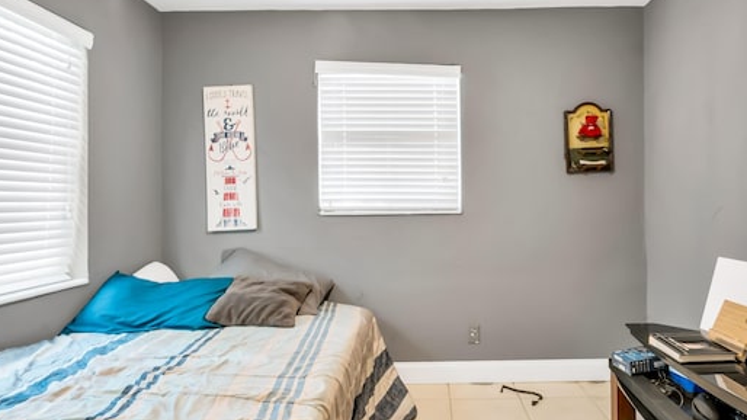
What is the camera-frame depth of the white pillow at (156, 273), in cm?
279.7
